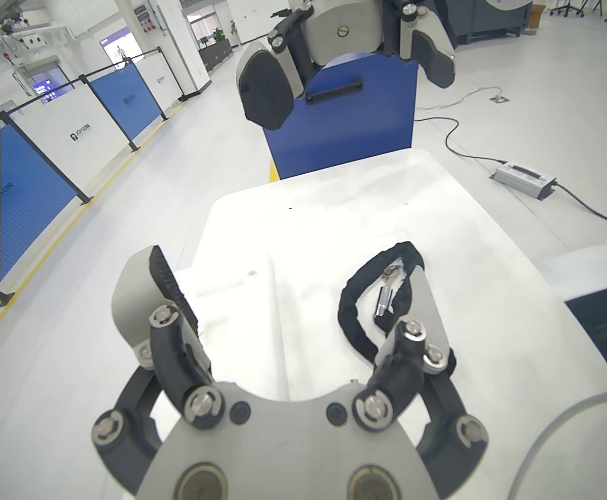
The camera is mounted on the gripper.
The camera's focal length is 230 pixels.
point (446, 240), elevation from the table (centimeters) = 0.0
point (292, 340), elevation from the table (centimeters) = 0.0
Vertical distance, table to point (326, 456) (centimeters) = 25.8
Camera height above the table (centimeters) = 32.7
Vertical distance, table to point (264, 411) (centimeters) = 26.0
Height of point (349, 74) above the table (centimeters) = 18.8
